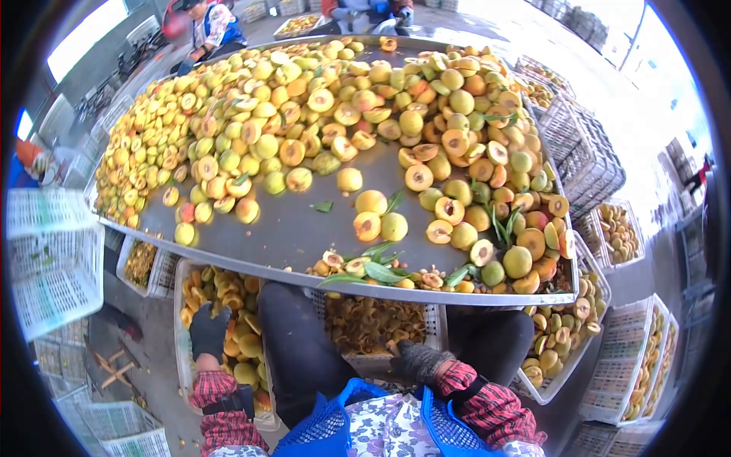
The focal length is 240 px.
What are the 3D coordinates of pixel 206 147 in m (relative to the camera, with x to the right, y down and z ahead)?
(-0.445, -0.219, 0.524)

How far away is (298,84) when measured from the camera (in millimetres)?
549

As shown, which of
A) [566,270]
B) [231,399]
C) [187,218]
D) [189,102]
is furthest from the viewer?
[189,102]

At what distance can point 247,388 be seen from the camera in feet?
1.019

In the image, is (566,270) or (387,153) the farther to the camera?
(387,153)

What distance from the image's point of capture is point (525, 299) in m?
0.370

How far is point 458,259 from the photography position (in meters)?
0.463

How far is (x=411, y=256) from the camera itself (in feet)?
1.531

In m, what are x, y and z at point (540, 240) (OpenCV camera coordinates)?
(0.394, 0.034, 0.416)

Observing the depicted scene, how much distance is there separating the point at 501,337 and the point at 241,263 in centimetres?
55.6

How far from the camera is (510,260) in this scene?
422 mm

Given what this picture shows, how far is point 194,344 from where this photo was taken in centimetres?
30.3

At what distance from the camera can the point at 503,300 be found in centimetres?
37.6

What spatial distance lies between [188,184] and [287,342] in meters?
0.601

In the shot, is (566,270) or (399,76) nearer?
(566,270)

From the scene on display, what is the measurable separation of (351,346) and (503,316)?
47.0 cm

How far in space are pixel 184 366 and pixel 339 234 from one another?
26.62 inches

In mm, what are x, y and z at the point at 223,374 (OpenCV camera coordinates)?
(-249, 264, 294)

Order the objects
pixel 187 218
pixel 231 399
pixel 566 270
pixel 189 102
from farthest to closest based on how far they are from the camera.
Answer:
pixel 189 102 → pixel 187 218 → pixel 566 270 → pixel 231 399

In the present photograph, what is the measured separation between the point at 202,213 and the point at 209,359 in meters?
0.372

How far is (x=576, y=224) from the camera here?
771 millimetres

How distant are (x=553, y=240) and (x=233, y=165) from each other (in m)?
0.794
